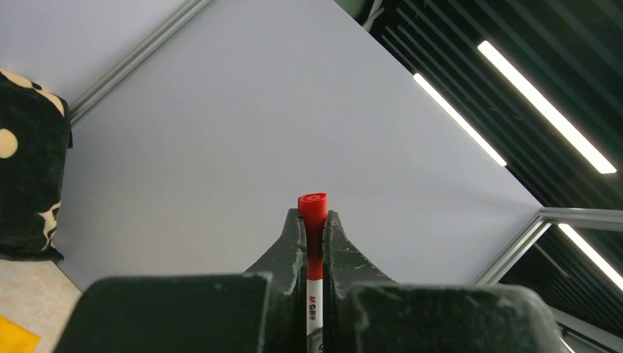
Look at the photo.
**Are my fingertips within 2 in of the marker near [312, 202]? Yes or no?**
yes

